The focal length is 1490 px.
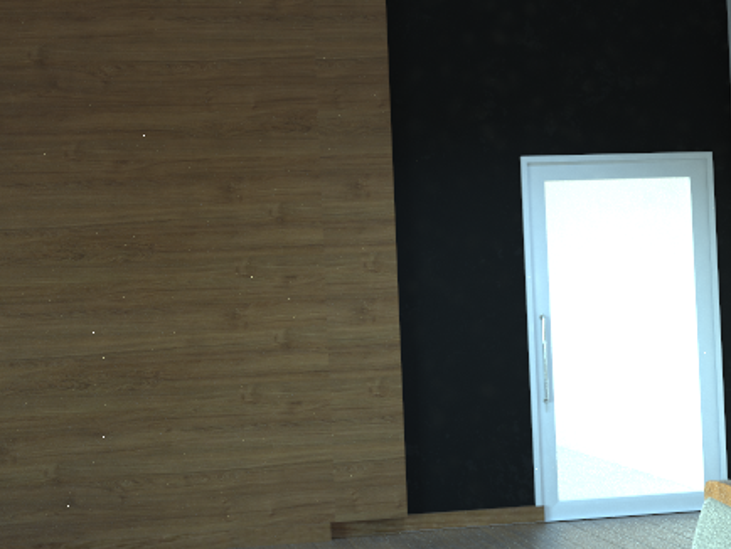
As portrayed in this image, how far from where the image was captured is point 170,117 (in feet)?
27.5

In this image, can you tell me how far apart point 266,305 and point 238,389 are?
0.50m

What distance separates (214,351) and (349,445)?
94 centimetres

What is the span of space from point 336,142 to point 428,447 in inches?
72.7

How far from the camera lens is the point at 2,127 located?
8.25 m

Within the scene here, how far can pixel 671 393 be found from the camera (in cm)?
895

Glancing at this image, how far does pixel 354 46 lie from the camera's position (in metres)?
8.56

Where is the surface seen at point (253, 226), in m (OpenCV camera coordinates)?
(-0.63, -0.27, 8.45)

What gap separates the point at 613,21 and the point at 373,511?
3243mm

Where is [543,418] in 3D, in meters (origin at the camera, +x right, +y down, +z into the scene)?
(1.05, 0.85, 8.79)

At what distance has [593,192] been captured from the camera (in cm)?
890

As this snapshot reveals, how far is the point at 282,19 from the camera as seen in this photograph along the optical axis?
8.50m

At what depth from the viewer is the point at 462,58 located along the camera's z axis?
876cm

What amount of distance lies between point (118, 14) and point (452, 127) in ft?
6.60

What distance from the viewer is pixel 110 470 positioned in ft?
27.2

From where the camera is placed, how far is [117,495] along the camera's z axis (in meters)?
8.30

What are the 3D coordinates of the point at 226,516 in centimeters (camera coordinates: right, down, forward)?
(-78, 135, 839)

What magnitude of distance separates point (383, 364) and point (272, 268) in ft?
2.76
